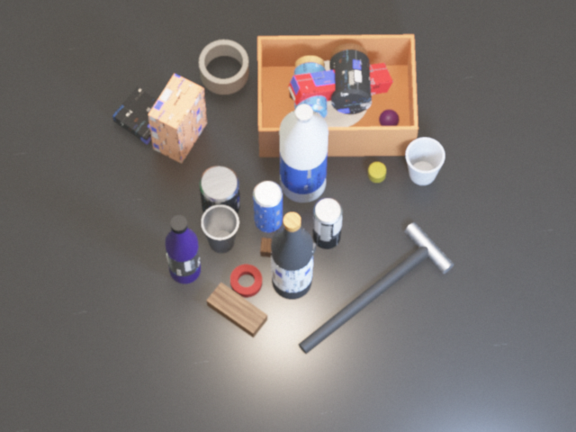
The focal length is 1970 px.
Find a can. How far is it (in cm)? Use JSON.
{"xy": [220, 188], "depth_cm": 367.4}
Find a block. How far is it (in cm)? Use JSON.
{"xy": [237, 310], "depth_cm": 366.8}
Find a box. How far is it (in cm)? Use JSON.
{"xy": [136, 114], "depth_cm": 382.4}
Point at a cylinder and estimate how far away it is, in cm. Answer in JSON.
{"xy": [377, 172], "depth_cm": 377.8}
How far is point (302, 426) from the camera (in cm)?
361.2
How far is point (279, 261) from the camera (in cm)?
354.3
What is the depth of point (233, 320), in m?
3.67
